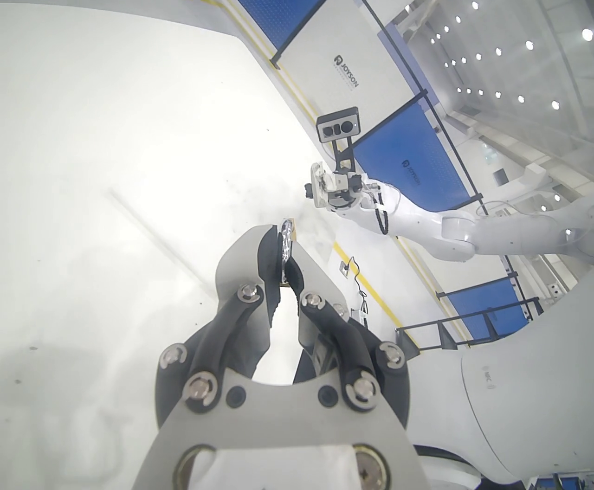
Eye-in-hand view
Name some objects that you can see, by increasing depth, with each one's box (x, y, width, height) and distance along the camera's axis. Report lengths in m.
blue partition panel: [239, 0, 80, 49], 2.311 m
blue partition panel: [354, 103, 115, 108], 2.686 m
blue partition panel: [448, 281, 80, 58], 2.981 m

